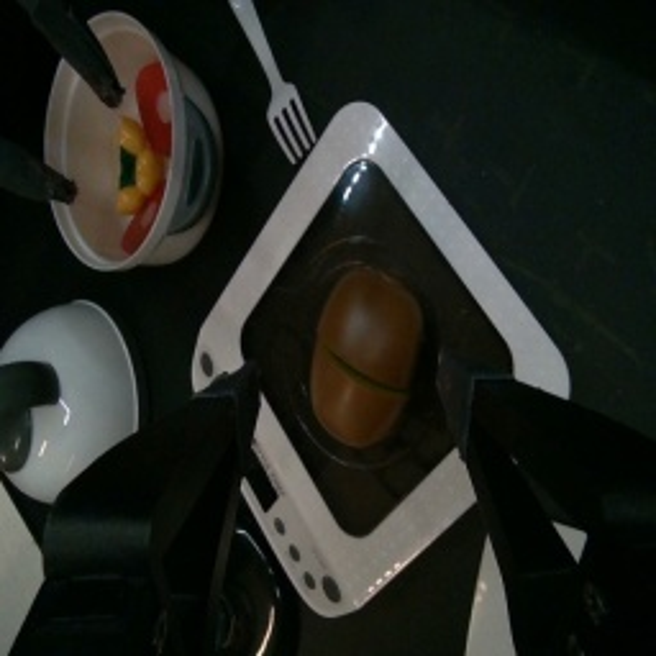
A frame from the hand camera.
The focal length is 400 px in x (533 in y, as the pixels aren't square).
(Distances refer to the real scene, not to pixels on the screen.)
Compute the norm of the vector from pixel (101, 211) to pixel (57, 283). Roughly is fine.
12 cm
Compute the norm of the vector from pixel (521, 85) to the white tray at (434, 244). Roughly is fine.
8 cm
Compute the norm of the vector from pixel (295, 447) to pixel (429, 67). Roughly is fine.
20 cm
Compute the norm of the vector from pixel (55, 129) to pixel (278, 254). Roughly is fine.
18 cm
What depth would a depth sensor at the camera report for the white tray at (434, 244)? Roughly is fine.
23 cm
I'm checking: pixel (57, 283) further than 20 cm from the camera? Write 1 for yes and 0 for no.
1
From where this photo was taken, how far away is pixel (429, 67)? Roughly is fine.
23 cm
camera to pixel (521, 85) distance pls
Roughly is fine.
21 cm
